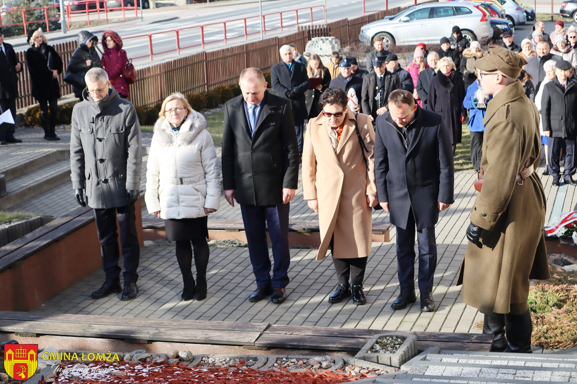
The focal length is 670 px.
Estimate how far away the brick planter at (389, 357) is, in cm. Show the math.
Opposite edges: (363, 347), (417, 353)
True span ≈ 33.2 cm
Apparent span = √((417 - 363)² + (353 - 347)²) = 54 px
Distance from the camera = focal length · true span / apparent span = 670 · 33.2 / 54 = 411.9 cm
